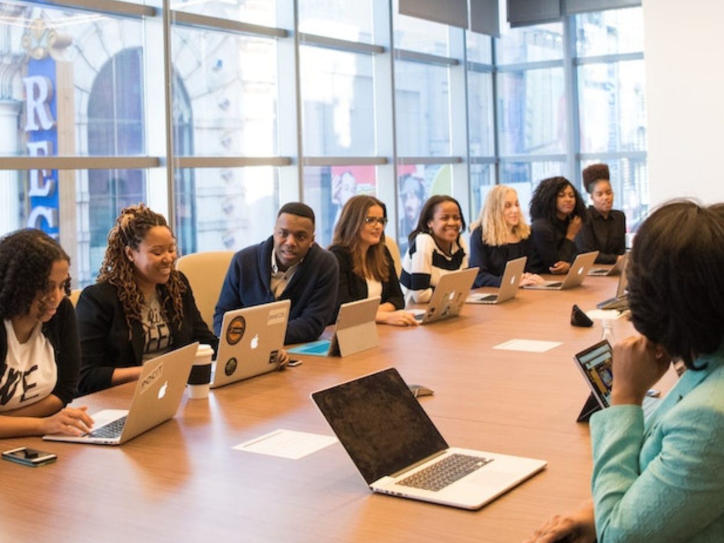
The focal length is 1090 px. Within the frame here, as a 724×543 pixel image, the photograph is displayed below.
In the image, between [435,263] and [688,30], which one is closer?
[435,263]

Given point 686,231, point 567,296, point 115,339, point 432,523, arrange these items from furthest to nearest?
point 567,296 > point 115,339 > point 432,523 > point 686,231

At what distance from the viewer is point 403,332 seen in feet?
14.7

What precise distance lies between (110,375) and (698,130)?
6957mm

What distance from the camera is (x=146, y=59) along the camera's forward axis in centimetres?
665

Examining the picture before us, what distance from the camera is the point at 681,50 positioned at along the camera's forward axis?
9199 mm

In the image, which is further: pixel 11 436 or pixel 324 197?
pixel 324 197

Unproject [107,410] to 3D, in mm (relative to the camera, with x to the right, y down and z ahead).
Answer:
(-700, 382, 2963)

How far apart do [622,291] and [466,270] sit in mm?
2972

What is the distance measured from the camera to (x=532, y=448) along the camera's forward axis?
8.16 ft

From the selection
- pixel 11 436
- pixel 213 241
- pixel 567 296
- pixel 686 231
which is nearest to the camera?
pixel 686 231

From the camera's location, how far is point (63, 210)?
6.07 meters

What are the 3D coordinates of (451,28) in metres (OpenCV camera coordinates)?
(0.81, -2.20, 9.99)

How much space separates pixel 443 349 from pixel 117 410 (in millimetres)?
1396

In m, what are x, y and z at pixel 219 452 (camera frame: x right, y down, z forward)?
(-0.33, 0.42, 2.53)

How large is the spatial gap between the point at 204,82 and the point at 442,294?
3.10 m

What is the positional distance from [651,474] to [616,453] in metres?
0.14

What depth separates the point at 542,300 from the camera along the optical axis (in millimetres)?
5484

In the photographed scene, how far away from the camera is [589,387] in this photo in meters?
2.86

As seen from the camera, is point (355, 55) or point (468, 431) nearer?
point (468, 431)

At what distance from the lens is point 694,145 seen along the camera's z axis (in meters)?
9.20

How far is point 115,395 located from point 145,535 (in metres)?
1.32

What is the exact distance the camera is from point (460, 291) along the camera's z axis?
484cm
